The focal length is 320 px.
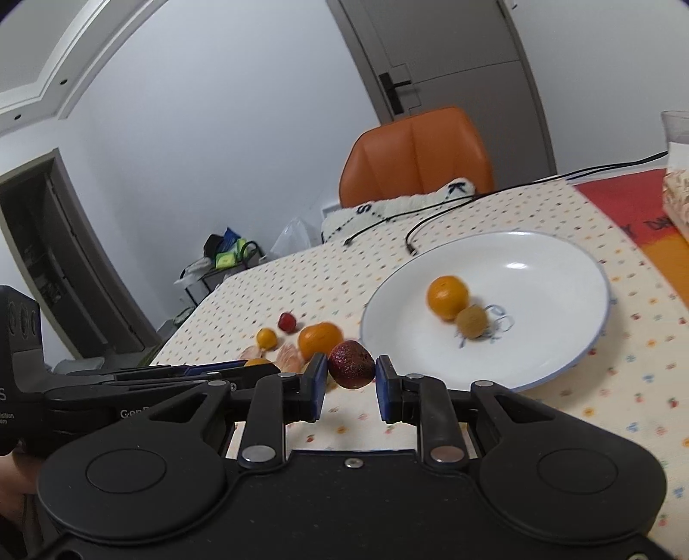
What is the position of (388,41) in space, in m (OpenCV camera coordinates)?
(0.176, -1.238, 1.292)

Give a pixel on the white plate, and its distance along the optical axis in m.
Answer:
(560, 263), 0.244 m

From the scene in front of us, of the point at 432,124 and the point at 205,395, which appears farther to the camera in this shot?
the point at 432,124

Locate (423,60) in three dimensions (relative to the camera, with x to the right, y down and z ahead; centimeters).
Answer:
(35.5, -113.7, 132.0)

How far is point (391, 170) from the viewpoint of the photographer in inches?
35.96

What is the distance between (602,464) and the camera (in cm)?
4.2

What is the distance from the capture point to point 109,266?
7.095 feet

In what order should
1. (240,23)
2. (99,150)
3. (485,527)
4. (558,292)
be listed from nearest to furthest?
(485,527), (558,292), (240,23), (99,150)

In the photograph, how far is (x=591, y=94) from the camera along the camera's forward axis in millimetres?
790

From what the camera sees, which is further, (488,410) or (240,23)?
(240,23)

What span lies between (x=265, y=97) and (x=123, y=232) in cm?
172.5

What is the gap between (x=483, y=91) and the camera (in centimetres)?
134.7

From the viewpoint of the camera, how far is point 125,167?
6.205ft

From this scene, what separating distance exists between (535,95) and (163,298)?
10.241ft

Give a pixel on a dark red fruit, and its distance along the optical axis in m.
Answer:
(350, 364), 0.139 m

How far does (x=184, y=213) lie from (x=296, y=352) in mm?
2152

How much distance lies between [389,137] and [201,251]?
1779mm

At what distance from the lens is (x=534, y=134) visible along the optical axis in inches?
55.11

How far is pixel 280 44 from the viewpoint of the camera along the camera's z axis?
137.4 cm
